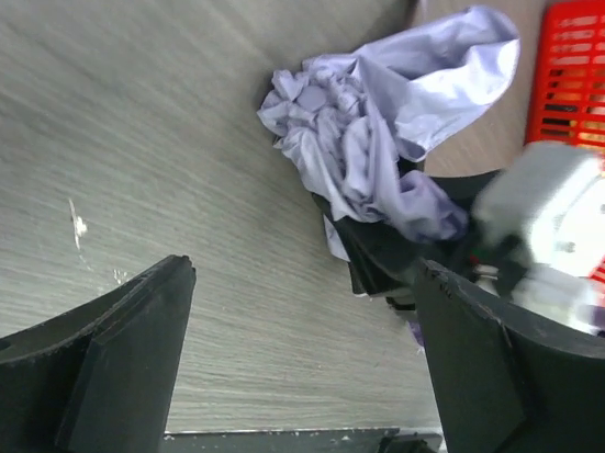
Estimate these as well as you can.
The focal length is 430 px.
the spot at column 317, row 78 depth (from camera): 23.5 cm
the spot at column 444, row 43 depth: 27.2 cm
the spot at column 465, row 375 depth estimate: 9.9 cm
